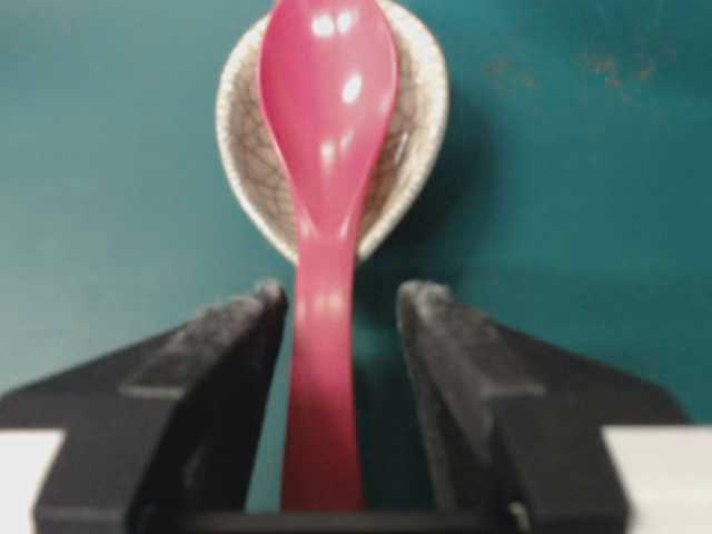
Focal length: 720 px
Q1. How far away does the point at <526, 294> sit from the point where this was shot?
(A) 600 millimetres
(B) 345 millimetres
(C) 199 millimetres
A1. C

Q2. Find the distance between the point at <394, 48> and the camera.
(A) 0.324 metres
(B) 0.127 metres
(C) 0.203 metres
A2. C

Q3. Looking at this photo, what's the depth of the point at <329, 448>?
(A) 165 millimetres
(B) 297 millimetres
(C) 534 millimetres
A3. A

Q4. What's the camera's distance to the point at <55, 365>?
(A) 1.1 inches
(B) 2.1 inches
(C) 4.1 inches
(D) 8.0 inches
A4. D

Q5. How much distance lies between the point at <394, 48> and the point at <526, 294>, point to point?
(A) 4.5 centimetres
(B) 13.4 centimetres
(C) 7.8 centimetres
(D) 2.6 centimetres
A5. C

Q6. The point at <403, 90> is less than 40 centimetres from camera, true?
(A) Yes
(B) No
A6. A

